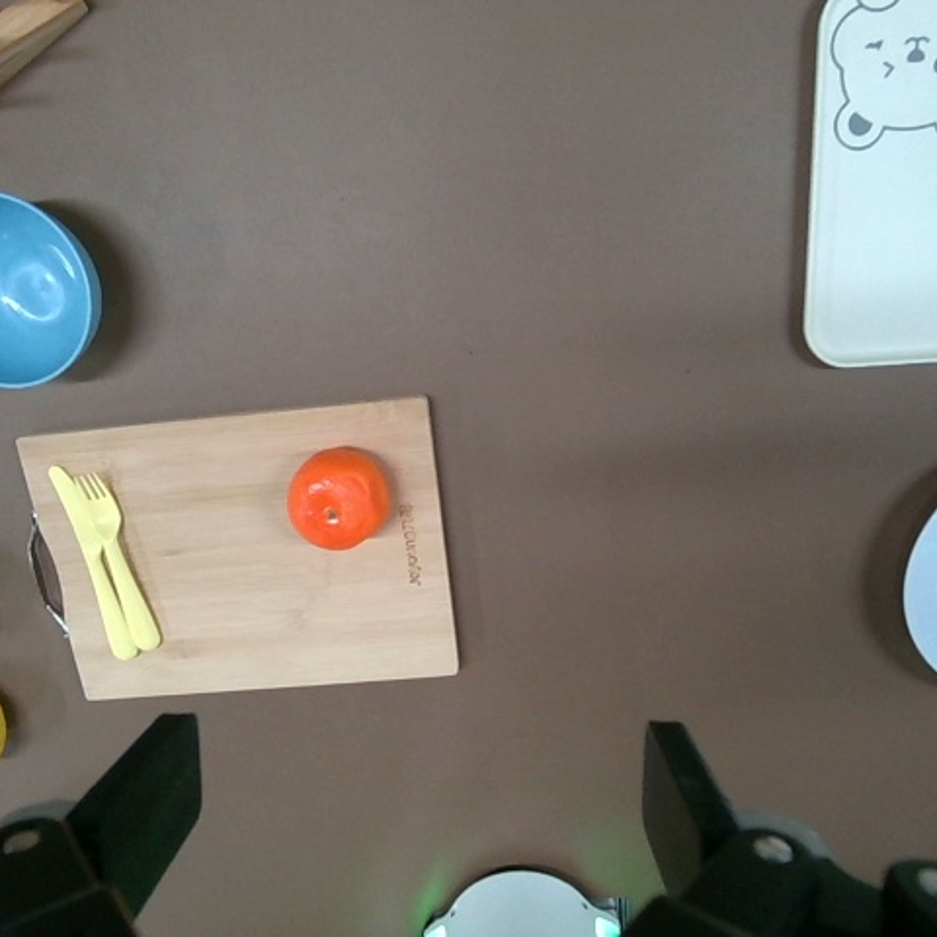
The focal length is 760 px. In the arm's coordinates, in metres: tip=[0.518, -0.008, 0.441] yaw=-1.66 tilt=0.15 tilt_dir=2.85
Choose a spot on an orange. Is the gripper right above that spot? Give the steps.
Orange: pixel (336, 492)
Going straight down, the gripper lands at: (473, 424)
Offset right in the picture ≈ -0.097 m
Offset up in the picture ≈ -0.037 m
Picture right, in the arm's axes = (cos(yaw), sin(yaw)) = (cos(-1.66), sin(-1.66)) = (-0.089, -0.996)
Picture up, in the arm's axes = (-sin(yaw), cos(yaw)) = (0.996, -0.089)
Move = offset right × picture right + offset up × picture up = -0.097 × (-0.089, -0.996) + (-0.037) × (0.996, -0.089) = (-0.028, 0.100) m
Goal = tip + move = (0.518, -0.008) + (-0.028, 0.100) = (0.490, 0.092) m
Length of the move = √((-0.028)² + 0.100²) = 0.104 m
Lined up (within 0.02 m)? 0.104 ≥ 0.02, so no
